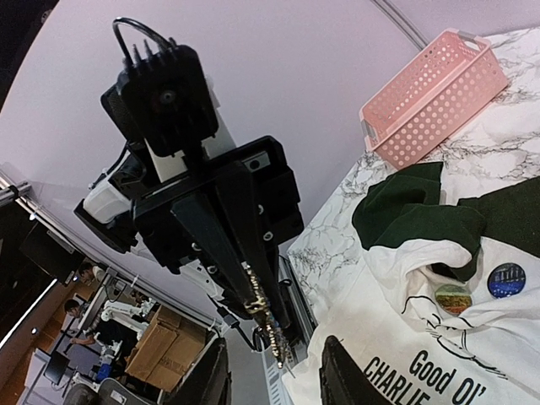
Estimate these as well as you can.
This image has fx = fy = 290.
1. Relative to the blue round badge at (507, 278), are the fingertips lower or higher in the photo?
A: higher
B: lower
B
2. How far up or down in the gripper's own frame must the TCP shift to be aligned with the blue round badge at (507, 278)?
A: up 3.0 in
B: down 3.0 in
B
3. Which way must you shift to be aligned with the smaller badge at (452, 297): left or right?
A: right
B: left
A
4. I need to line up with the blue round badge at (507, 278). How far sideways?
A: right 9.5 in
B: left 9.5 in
A
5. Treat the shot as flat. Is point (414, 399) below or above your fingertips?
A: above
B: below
B
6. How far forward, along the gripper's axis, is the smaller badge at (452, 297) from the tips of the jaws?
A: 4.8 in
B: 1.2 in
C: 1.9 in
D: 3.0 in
A
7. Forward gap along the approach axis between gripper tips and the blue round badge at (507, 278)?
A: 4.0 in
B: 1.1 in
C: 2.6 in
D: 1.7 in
A
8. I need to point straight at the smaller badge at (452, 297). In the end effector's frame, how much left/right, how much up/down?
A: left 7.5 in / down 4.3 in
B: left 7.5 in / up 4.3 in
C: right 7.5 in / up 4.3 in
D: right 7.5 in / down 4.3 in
D
